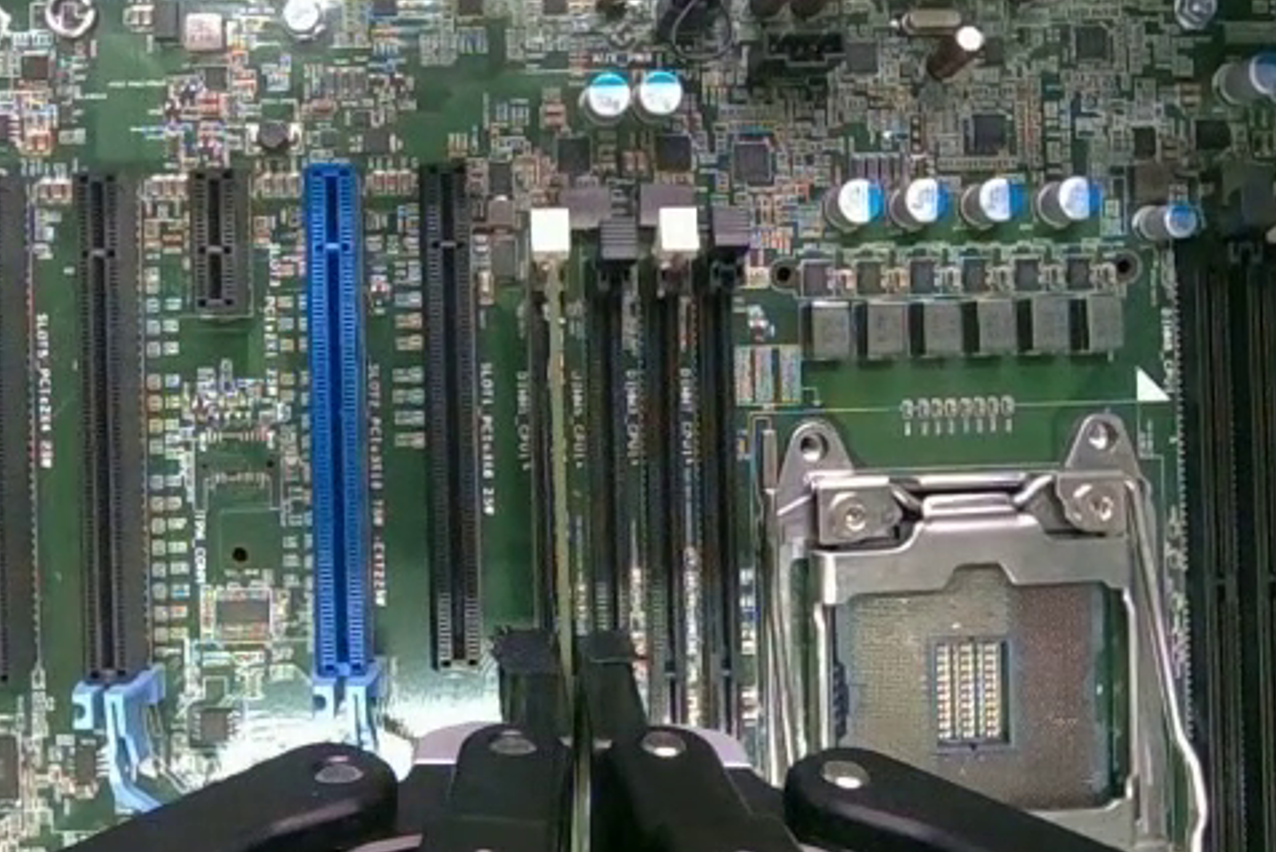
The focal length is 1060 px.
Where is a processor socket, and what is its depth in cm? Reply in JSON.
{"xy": [981, 655], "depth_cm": 19.5}
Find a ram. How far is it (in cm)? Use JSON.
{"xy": [559, 498], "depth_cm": 19.4}
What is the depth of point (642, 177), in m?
0.198
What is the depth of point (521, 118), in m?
0.197
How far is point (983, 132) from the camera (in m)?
0.200
